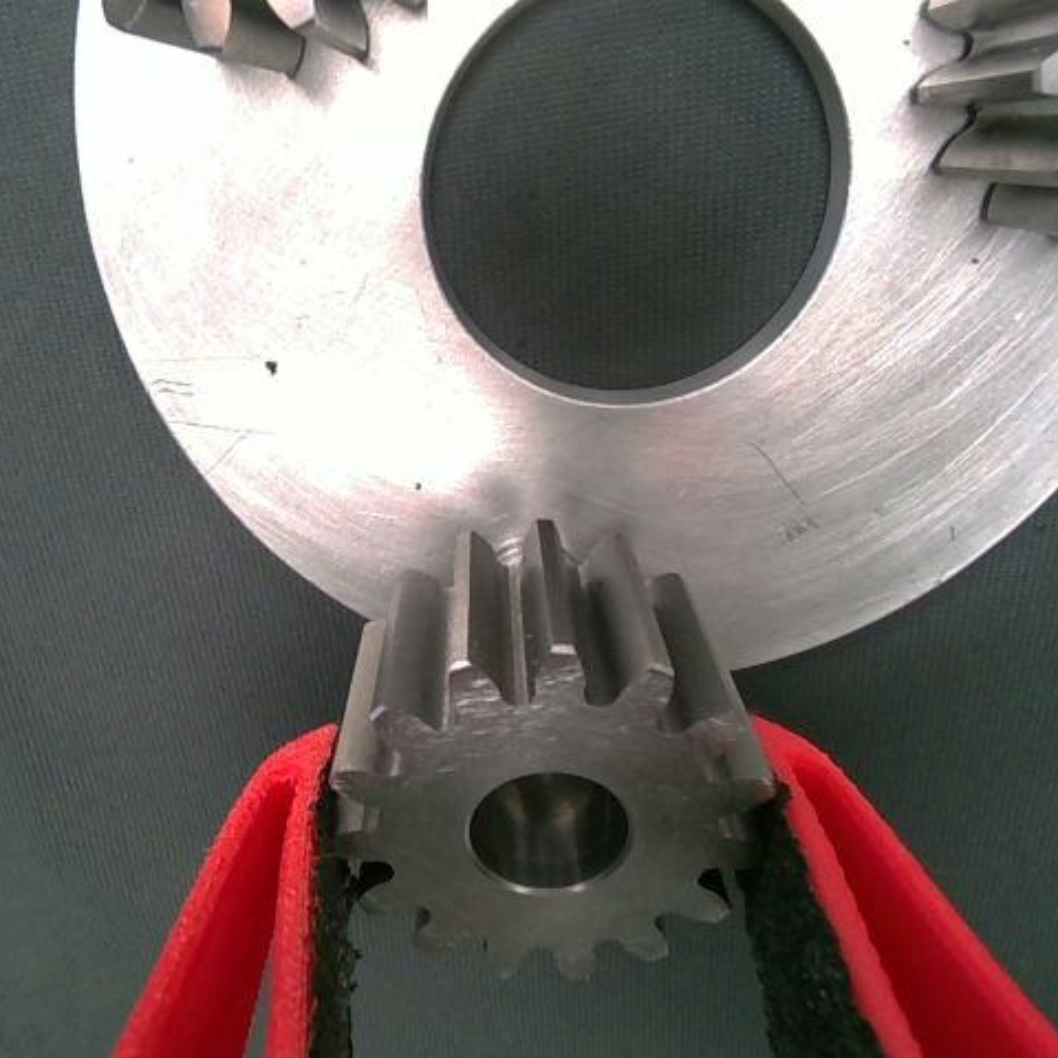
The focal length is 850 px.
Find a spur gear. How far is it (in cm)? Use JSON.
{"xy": [549, 765], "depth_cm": 7.7}
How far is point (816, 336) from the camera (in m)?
0.105
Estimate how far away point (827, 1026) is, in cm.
6.7
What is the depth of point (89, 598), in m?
0.137
